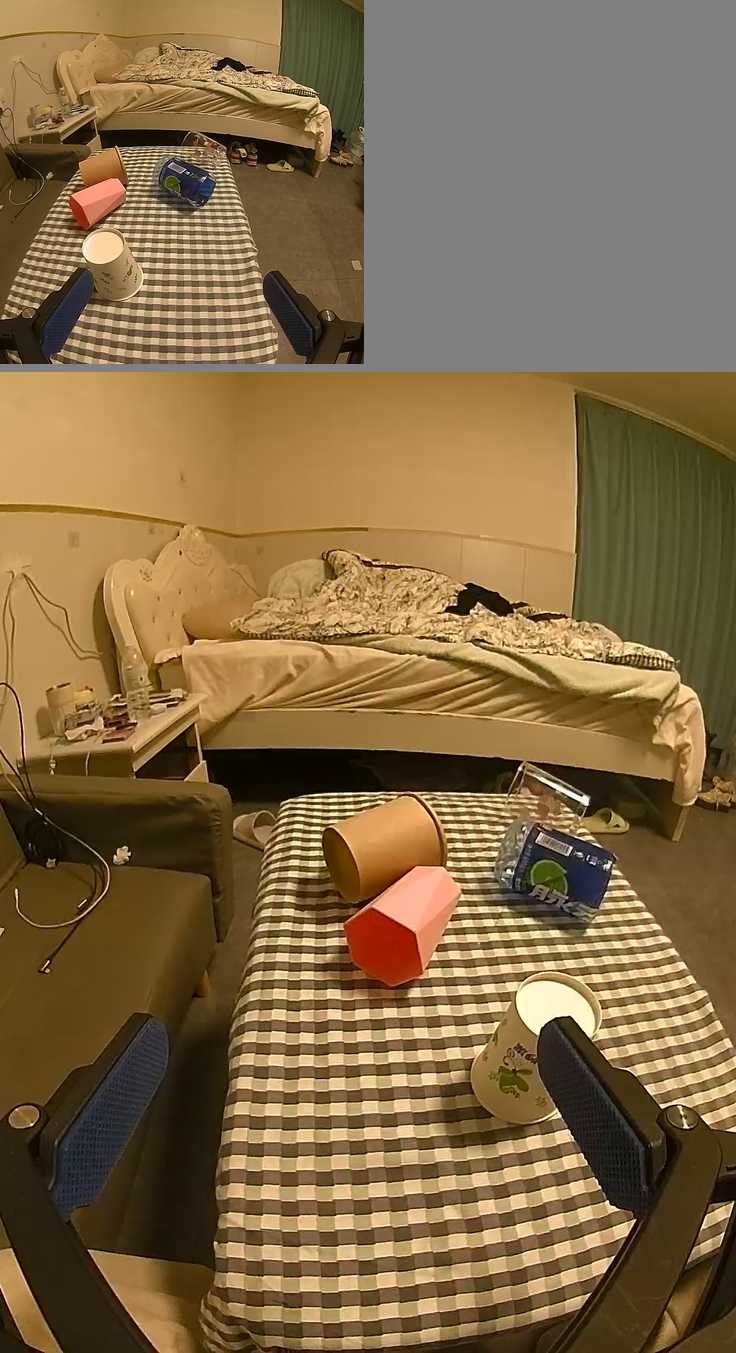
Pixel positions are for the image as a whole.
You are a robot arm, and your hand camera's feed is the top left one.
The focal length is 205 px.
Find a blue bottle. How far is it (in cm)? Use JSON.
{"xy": [186, 185], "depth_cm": 35.8}
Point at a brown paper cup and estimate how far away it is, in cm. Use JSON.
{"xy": [103, 169], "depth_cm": 37.5}
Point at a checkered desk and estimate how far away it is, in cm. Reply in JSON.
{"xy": [179, 321], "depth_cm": 23.1}
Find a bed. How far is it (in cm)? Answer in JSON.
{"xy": [196, 98], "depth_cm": 124.4}
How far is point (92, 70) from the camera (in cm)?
137.9
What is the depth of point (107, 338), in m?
0.207
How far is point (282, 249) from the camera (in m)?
0.934
